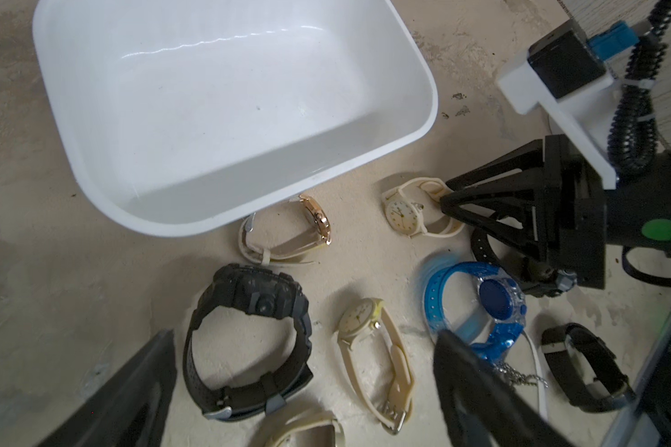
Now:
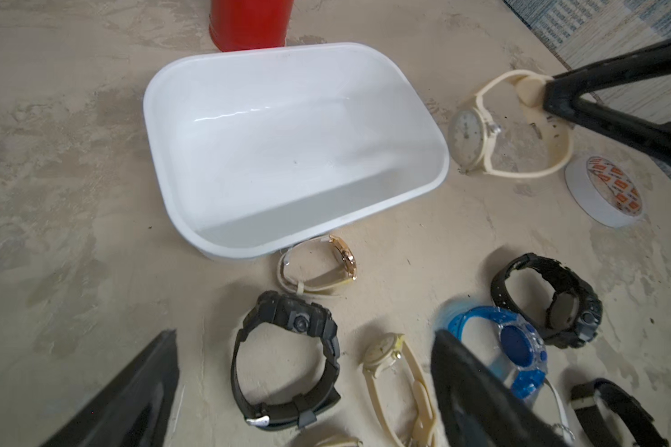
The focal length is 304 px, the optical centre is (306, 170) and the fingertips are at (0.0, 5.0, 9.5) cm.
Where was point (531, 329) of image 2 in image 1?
[512, 283]
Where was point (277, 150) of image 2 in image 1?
[234, 94]
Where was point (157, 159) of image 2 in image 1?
[58, 108]
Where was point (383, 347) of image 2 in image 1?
[360, 315]
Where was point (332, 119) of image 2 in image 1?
[303, 55]
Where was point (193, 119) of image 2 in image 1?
[118, 54]
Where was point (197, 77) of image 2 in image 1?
out of view
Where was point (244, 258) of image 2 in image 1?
[190, 235]
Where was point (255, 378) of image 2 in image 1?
[216, 361]
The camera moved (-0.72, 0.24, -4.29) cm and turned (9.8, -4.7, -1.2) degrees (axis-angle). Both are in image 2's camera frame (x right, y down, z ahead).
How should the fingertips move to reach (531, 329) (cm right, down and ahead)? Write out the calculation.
In image 1: (512, 283)
Lens distortion: small
Corrected for the turn = (512, 283) rotated by (-9.8, 4.7, 1.2) degrees = (568, 363)
Parallax in x = 568 − 531 = 37 px
Pixels from centre = 568 − 306 = 262 px
Depth = (focal length × move right − pixels from centre × move ahead) ÷ parallax = (304 × (-0.72) − 262 × (-4.29)) ÷ 37 = (-218.88 − (-1123.98)) ÷ 37 = 905.1 ÷ 37 = 24.5 cm
Right of the camera ≈ 18.3 cm
Down from the camera ≈ 12.0 cm
Offset = (right, down, depth) − fingertips = (18.3, 12.0, 24.5) − (0.0, 5.0, 9.5) = (18.3, 7.0, 15.0) cm
Between the fingers? no
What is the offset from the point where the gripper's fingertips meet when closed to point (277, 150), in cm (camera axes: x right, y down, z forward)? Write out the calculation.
In image 1: (234, 94)
Lens distortion: small
Corrected for the turn = (234, 94) rotated by (-9.8, 4.7, 1.2) degrees = (263, 147)
Parallax in x = 263 − 277 = -14 px
Pixels from centre = 263 − 306 = -43 px
Depth = (focal length × move right − pixels from centre × move ahead) ÷ parallax = (304 × (-0.72) − (-43) × (-4.29)) ÷ (-14) = (-218.88 − 184.47) ÷ (-14) = -403.35 ÷ (-14) = 28.8 cm
Right of the camera = (x − centre x) × depth ÷ focal length = (277 − 306) × 28.8 ÷ 304 = -2.7 cm
Down from the camera = (y − centre y) × depth ÷ focal length = (150 − 170) × 28.8 ÷ 304 = -1.9 cm
Offset = (right, down, depth) − fingertips = (-2.7, -1.9, 28.8) − (0.0, 5.0, 9.5) = (-2.7, -6.9, 19.3) cm
Between the fingers? no
